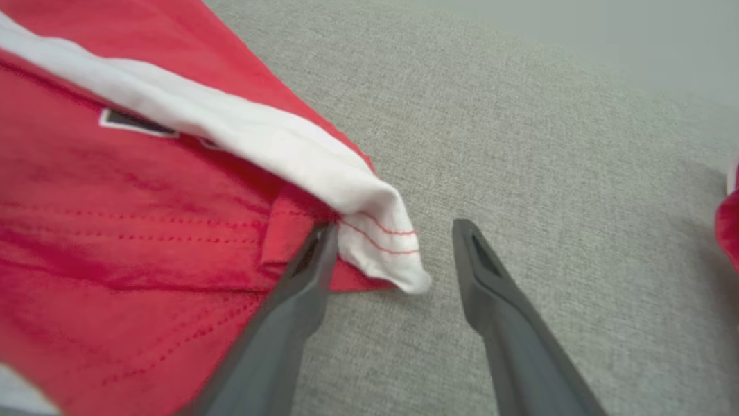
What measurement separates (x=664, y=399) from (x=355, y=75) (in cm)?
18.6

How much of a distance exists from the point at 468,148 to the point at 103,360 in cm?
15.5

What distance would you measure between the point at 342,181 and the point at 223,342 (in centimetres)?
5.7

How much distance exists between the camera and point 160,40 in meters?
0.139

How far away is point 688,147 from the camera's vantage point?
0.200m

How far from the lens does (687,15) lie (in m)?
0.458

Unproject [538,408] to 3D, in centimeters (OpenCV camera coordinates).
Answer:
(2.9, 3.4, 5.8)

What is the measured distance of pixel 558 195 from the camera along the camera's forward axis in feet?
0.502

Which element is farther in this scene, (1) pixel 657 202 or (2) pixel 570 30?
(2) pixel 570 30

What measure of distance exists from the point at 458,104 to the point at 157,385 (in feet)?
0.565

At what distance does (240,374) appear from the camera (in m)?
0.062

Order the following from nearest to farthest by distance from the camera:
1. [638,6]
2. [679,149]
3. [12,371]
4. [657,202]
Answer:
1. [12,371]
2. [657,202]
3. [679,149]
4. [638,6]

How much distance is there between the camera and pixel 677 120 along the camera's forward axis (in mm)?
220

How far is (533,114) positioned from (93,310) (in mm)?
210

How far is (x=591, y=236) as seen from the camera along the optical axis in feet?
0.464

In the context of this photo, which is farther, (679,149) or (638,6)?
(638,6)

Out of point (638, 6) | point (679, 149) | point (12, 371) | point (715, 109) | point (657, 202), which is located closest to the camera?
point (12, 371)

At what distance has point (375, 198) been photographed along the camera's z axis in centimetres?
9.9

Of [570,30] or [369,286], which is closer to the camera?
[369,286]

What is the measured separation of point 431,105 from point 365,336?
12.2 centimetres

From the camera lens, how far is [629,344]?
0.117 m

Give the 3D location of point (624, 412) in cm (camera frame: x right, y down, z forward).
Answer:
(8.1, 6.5, 10.4)

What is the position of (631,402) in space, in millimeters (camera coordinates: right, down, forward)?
(85, 63, 106)
